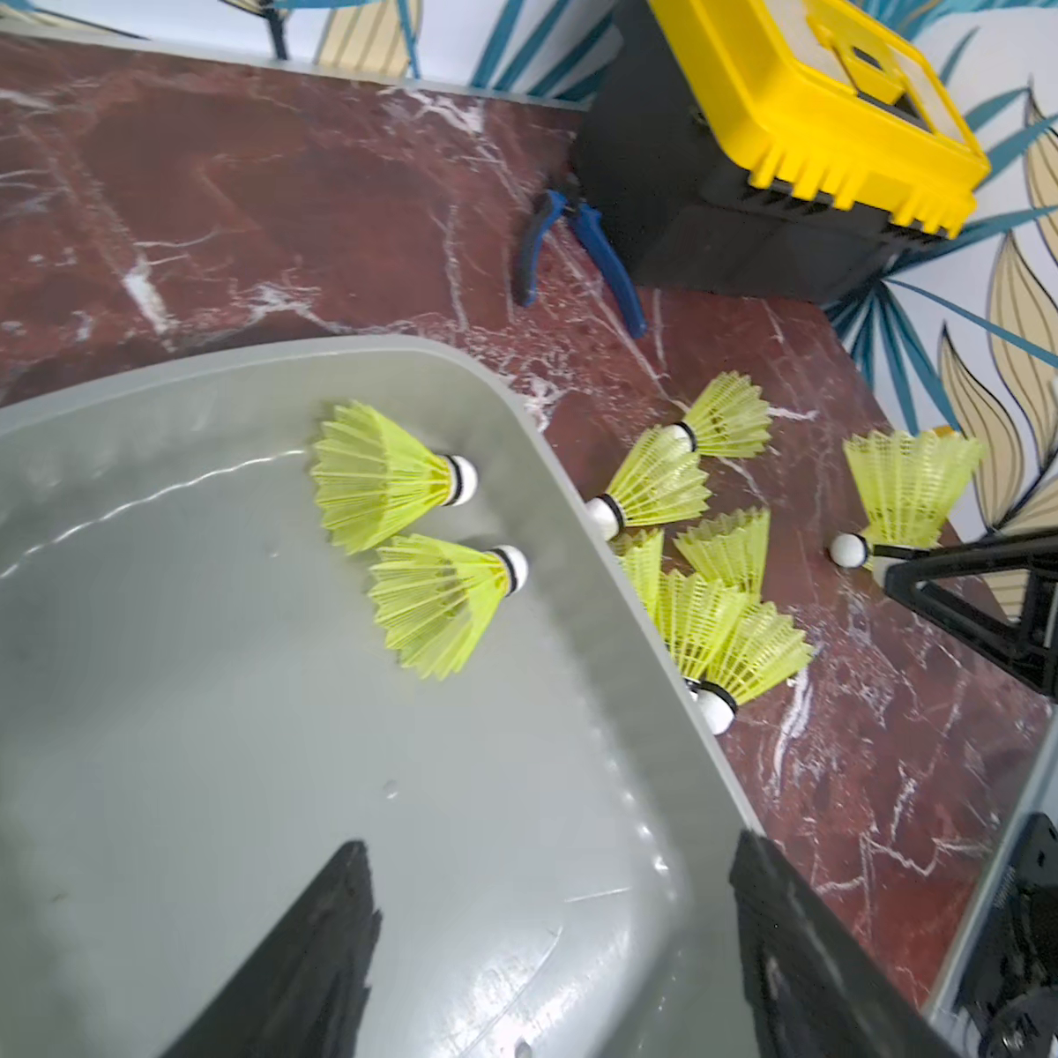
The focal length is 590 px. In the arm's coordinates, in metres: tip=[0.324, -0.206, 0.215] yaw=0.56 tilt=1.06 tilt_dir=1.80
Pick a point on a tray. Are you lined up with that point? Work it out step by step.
Tray: pixel (123, 707)
Where the gripper would land if lowered straight down: (314, 871)
Offset right in the picture ≈ -0.082 m
Offset up in the picture ≈ 0.052 m
Picture right, in the arm's axes = (cos(yaw), sin(yaw)) = (cos(0.56), sin(0.56)) = (0.847, 0.531)
Picture up, in the arm's axes = (-sin(yaw), cos(yaw)) = (-0.531, 0.847)
Move = offset right · picture right + offset up · picture up = -0.082 · (0.847, 0.531) + 0.052 · (-0.531, 0.847) = (-0.097, 0.001) m
Goal = tip + move = (0.324, -0.206) + (-0.097, 0.001) = (0.227, -0.205) m
Distance to move = √((-0.097)² + 0.001²) = 0.097 m
Lined up (within 0.02 m)? 0.097 ≥ 0.02, so no
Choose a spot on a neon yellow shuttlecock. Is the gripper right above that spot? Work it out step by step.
Neon yellow shuttlecock: pixel (723, 548)
Where the gripper would land if lowered straight down: (314, 871)
Offset right in the picture ≈ 0.214 m
Offset up in the picture ≈ 0.173 m
Picture right, in the arm's axes = (cos(yaw), sin(yaw)) = (cos(0.56), sin(0.56)) = (0.847, 0.531)
Picture up, in the arm's axes = (-sin(yaw), cos(yaw)) = (-0.531, 0.847)
Move = offset right · picture right + offset up · picture up = 0.214 · (0.847, 0.531) + 0.173 · (-0.531, 0.847) = (0.089, 0.260) m
Goal = tip + move = (0.324, -0.206) + (0.089, 0.260) = (0.413, 0.054) m
Distance to move = √(0.089² + 0.260²) = 0.275 m
Lined up (within 0.02 m)? 0.275 ≥ 0.02, so no
